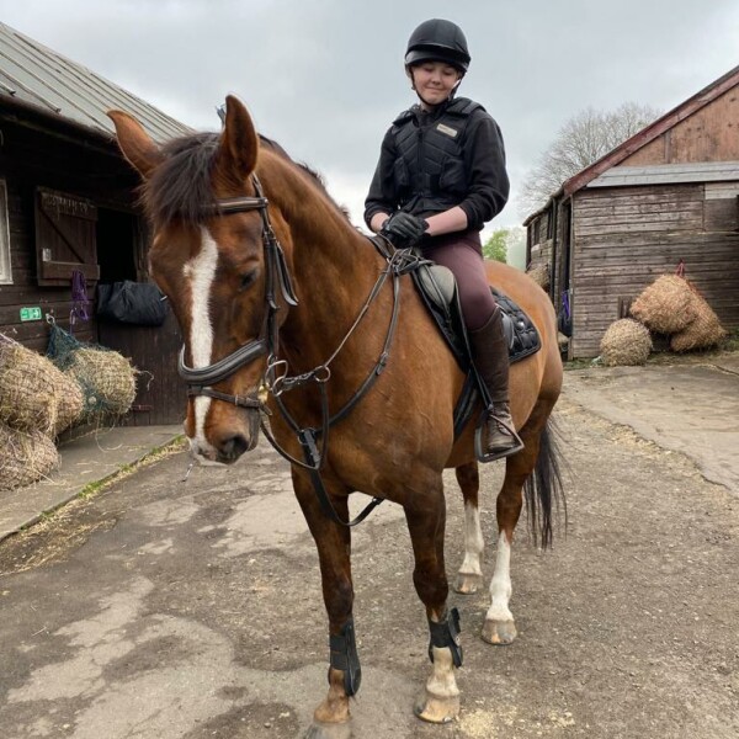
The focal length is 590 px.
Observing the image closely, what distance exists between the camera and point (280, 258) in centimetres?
164

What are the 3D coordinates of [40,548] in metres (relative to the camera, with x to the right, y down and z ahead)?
(-2.24, 1.22, 3.98)

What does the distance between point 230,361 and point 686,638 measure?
2600 millimetres

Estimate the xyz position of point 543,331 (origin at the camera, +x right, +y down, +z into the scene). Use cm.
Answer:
(105, -23, 352)

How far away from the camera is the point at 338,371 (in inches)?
79.0

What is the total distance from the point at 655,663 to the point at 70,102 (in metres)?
7.29

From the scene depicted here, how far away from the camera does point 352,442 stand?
80.3 inches

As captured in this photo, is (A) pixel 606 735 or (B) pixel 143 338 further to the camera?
(B) pixel 143 338

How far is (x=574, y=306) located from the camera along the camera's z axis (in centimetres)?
1310

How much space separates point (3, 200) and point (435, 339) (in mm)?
5376

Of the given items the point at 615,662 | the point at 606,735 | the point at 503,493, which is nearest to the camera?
the point at 606,735

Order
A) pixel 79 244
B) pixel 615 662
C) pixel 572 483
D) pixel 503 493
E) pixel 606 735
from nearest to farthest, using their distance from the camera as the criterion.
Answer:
pixel 606 735
pixel 615 662
pixel 503 493
pixel 572 483
pixel 79 244

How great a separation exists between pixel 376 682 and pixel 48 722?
1320 mm

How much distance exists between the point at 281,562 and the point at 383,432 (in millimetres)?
2024

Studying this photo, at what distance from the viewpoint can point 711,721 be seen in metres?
2.24

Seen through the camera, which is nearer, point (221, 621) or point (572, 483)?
point (221, 621)

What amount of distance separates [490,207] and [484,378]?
0.73m

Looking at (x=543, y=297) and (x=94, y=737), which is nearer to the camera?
(x=94, y=737)

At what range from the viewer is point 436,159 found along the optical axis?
262 cm

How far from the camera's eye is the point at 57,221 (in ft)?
21.1

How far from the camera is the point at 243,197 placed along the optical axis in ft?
5.11

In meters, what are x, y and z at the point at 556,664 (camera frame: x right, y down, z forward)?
(0.84, 1.32, 2.63)

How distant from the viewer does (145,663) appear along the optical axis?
2.70 m
